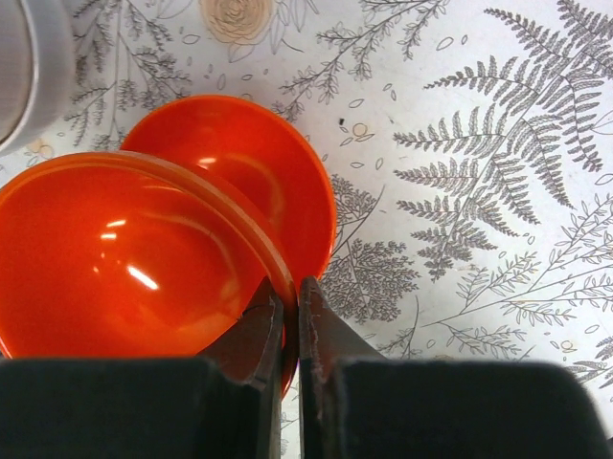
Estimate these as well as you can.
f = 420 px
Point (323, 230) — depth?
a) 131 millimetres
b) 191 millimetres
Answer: b
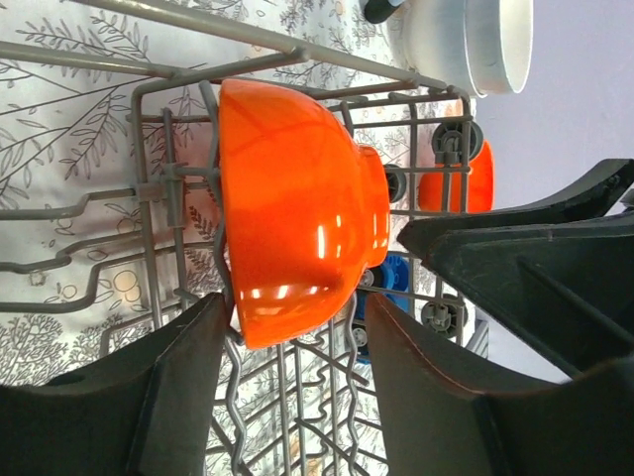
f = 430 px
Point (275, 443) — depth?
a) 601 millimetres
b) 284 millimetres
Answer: b
